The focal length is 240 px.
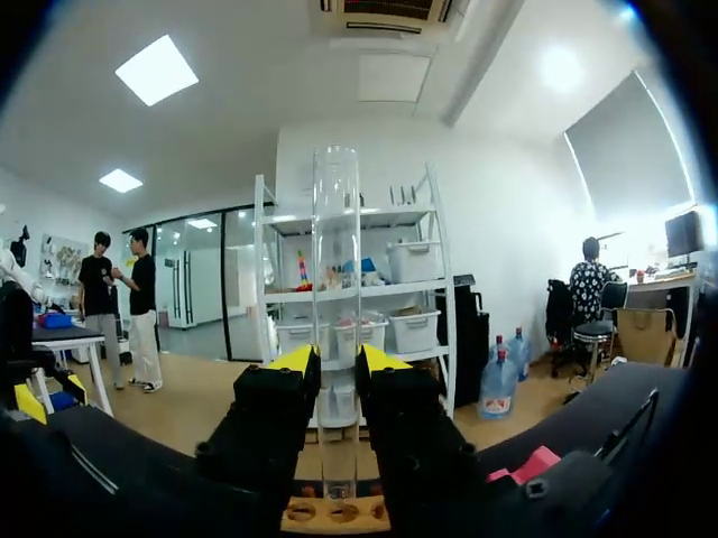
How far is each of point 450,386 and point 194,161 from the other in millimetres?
3499

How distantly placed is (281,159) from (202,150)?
1.180m

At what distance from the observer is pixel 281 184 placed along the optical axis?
1.931 meters

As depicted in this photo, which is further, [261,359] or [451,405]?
[261,359]

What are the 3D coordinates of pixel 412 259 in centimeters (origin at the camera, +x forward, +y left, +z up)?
(134.7, -39.4, 0.9)

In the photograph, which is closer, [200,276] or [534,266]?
[534,266]

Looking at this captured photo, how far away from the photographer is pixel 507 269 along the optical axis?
174.4 cm

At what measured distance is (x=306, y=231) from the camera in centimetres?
178.6

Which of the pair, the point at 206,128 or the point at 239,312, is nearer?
the point at 206,128

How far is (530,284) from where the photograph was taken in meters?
1.710

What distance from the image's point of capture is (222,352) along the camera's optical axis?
10.394 ft

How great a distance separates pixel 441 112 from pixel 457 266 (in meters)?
1.469

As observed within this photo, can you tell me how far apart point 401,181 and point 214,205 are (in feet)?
9.561

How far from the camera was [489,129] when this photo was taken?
1860mm

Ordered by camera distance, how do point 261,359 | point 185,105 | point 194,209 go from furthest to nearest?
point 194,209 > point 261,359 > point 185,105

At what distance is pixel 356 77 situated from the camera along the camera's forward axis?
4.742 ft

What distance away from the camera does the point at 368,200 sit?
1.893 metres

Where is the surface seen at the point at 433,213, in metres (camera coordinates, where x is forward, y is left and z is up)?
(1.472, -0.587, 0.314)

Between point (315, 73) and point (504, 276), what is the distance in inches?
89.95

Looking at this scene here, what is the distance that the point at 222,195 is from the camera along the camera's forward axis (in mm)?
3304

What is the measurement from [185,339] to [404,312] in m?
3.813

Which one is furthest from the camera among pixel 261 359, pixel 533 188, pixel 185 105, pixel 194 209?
pixel 194 209

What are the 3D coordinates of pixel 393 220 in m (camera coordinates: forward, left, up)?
(1.603, -0.335, 0.282)
